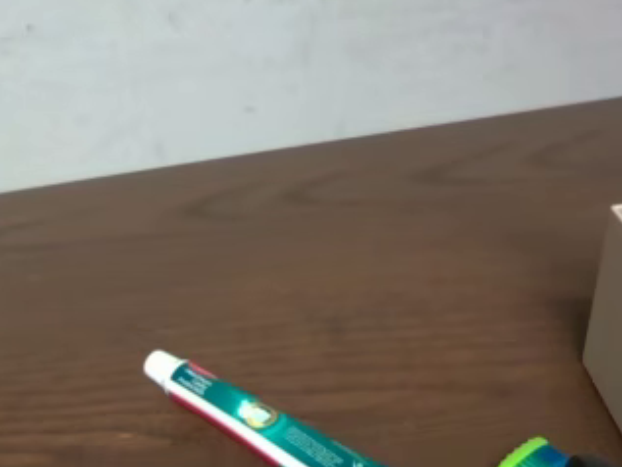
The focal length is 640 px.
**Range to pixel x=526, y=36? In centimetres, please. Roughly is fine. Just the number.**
60

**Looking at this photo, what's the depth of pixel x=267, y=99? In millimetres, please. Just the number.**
594

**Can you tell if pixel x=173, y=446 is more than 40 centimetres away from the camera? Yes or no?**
No.

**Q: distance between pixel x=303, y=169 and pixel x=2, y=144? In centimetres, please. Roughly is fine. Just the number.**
28

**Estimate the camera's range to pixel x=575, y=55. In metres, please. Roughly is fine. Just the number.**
0.62

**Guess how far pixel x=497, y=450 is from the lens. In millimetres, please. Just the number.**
298

